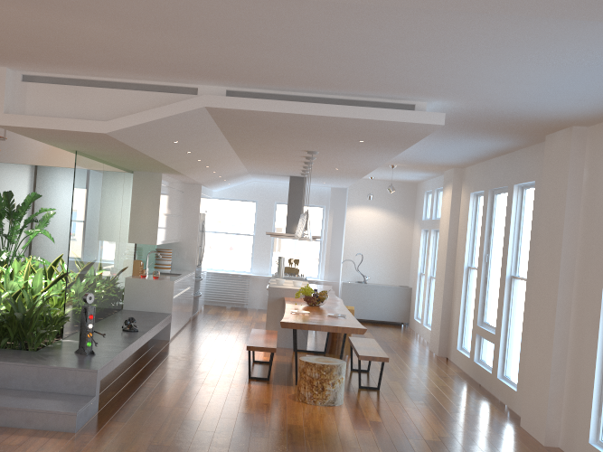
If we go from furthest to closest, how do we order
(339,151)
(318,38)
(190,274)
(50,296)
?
(190,274) → (339,151) → (50,296) → (318,38)

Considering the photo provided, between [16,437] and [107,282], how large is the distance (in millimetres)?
4206

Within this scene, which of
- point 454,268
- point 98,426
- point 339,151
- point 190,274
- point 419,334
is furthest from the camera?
point 419,334

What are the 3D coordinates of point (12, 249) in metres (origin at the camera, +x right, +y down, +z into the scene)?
(-4.20, 0.33, 11.46)

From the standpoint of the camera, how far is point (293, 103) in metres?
6.05

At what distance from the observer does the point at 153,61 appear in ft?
17.7

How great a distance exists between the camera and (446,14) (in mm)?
3751

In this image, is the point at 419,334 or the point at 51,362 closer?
the point at 51,362

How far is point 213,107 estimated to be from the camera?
6.04m

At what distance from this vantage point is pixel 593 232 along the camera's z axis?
6.52 m

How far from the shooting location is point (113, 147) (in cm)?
728

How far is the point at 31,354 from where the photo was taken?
6922 mm

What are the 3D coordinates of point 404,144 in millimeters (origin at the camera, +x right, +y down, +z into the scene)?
(952, -757, 7504)

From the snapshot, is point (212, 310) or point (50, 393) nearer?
point (50, 393)

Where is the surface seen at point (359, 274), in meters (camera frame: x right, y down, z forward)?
(1.11, 0.93, 15.46)

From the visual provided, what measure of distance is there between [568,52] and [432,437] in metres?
3.65

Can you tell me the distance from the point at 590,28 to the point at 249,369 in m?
5.72

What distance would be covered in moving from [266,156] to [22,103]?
4239mm

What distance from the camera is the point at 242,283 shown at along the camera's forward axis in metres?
15.9

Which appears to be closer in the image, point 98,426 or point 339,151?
point 98,426

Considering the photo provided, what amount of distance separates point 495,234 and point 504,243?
73 cm

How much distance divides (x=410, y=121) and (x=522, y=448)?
113 inches

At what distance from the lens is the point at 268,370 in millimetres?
9256
